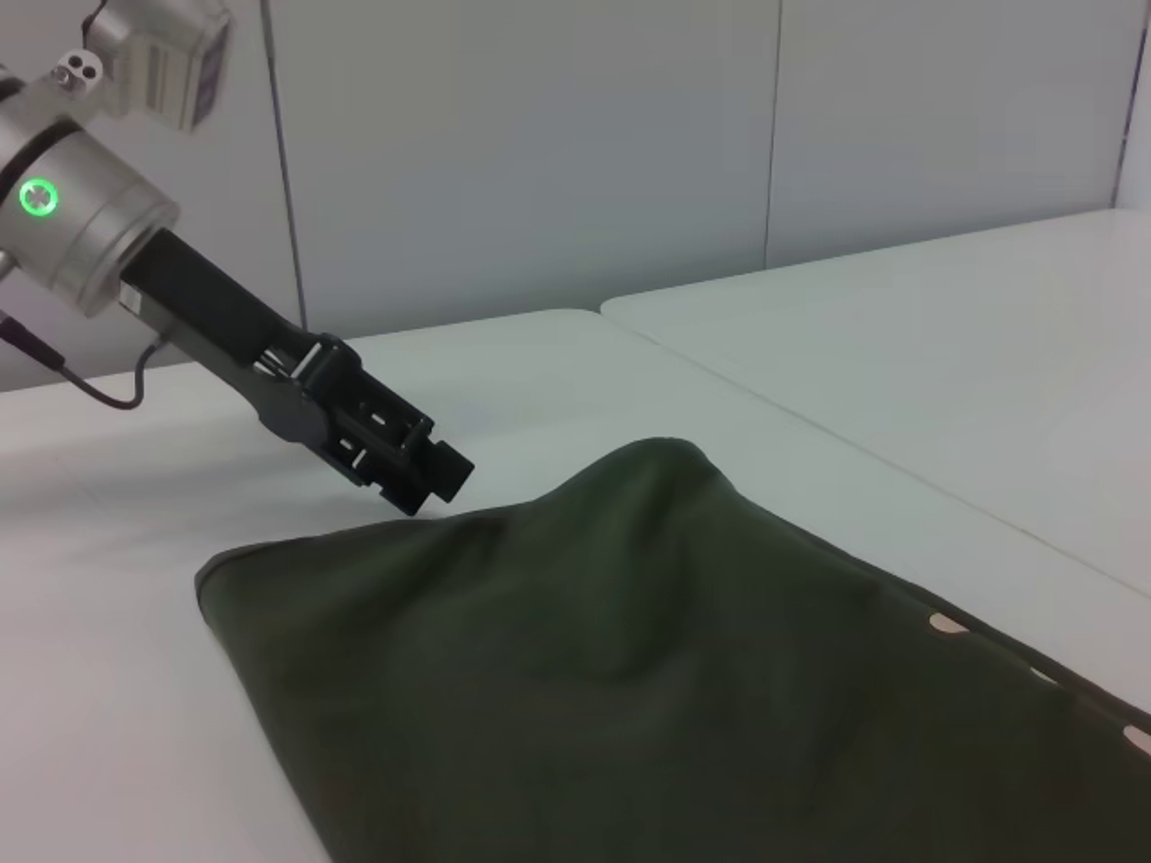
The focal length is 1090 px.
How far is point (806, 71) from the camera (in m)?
0.874
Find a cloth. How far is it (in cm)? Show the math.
Location: (621, 666)
Endpoints: (227, 651), (1033, 651)
Size in pixels = 1033 - 227 = 806 px
True size: about 29.5 cm
Distance = focal length * true size / size in pixels = 1090 * 29.5 / 806 = 39.9 cm
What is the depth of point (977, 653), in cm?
39.8
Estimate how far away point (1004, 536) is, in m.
0.485
